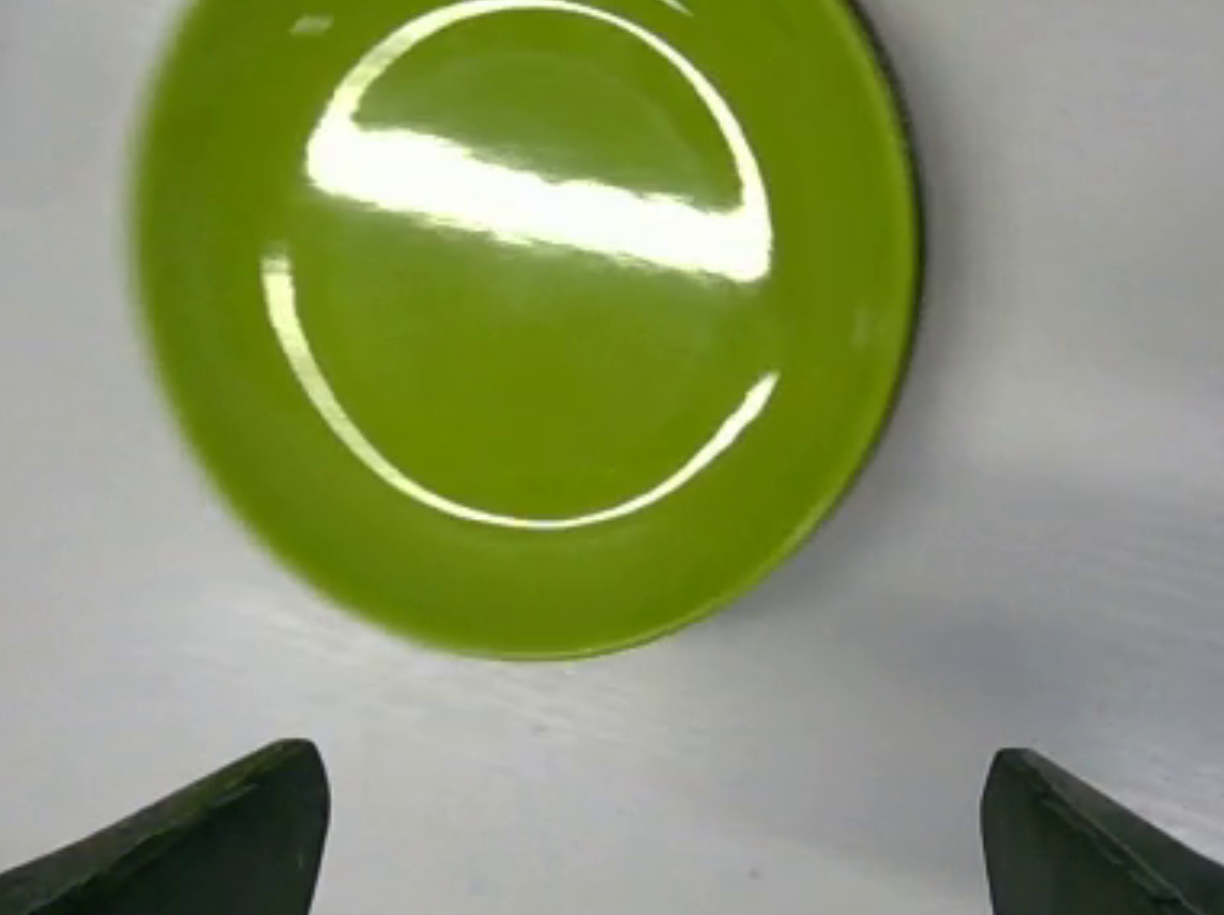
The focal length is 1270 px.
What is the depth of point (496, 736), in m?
0.292
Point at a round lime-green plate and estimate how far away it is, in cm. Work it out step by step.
Pixel: (525, 239)
Edges: (136, 255), (917, 255)
Size in pixels = 917 - 136 = 781 px
Physical size ≈ 15.4 cm
Distance = focal length · physical size / size in pixels = 1270 · 15.4 / 781 = 25.0 cm
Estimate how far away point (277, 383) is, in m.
0.264
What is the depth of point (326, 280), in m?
0.261
